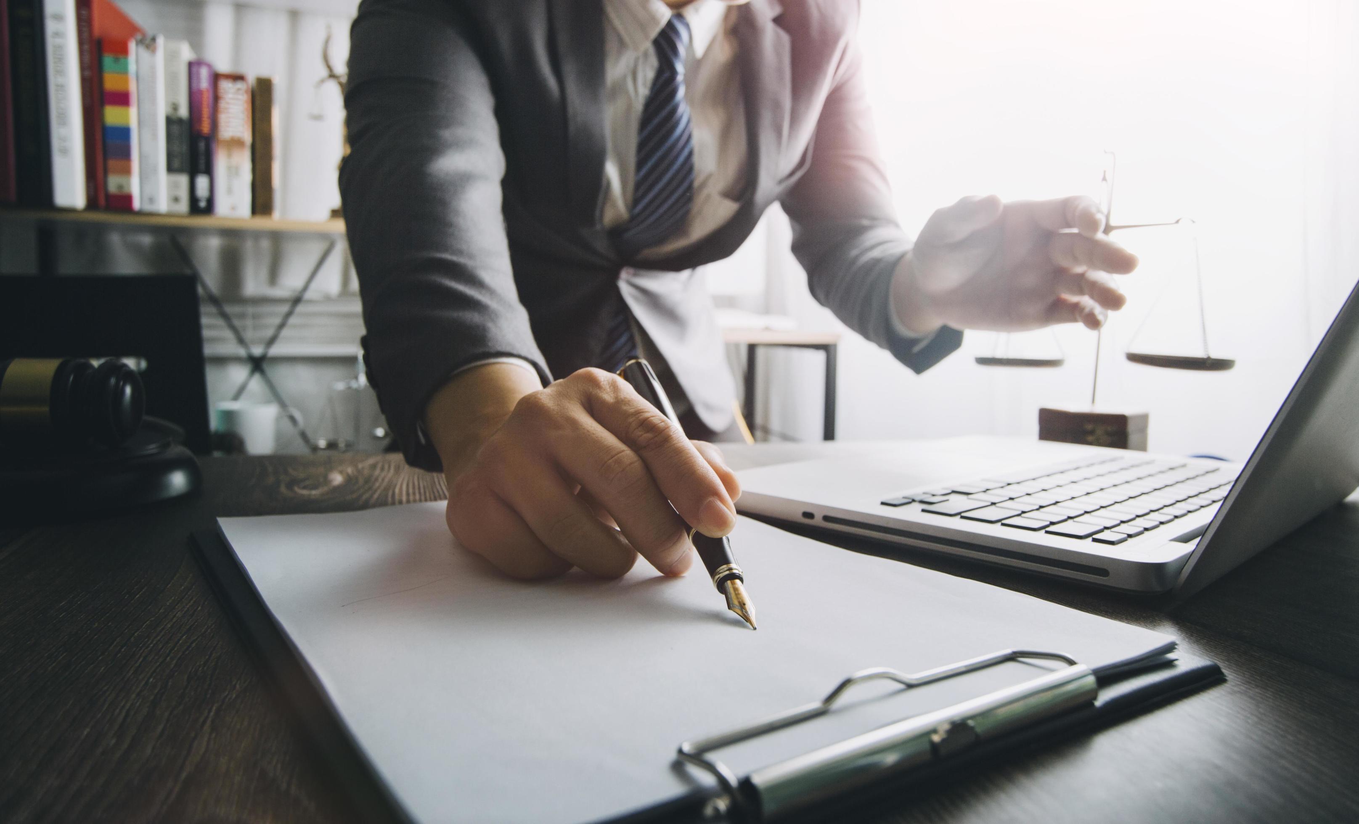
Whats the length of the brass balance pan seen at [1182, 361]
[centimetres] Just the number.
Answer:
8.9
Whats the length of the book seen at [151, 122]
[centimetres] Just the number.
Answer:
27.2
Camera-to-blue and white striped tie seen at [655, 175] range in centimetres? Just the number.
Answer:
94.5
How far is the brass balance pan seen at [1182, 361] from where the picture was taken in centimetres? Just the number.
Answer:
74.9
